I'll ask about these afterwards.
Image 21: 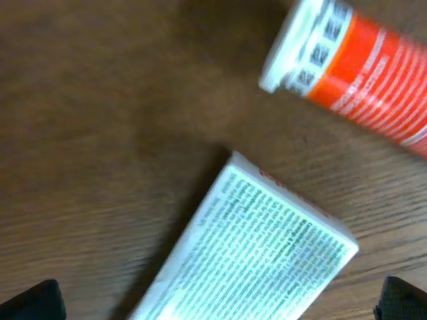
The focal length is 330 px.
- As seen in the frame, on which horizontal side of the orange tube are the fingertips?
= left
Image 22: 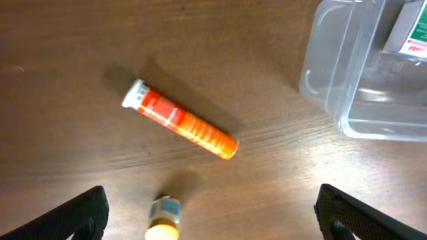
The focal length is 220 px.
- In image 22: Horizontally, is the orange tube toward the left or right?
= left
